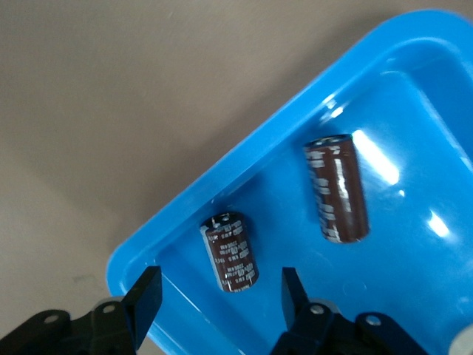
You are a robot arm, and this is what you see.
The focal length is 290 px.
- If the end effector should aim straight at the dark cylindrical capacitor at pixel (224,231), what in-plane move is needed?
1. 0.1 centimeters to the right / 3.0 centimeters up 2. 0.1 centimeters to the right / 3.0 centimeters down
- 1. 0.1 centimeters to the right / 3.0 centimeters up
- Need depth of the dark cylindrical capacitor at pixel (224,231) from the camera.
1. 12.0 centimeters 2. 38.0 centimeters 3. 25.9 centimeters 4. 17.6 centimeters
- 4. 17.6 centimeters
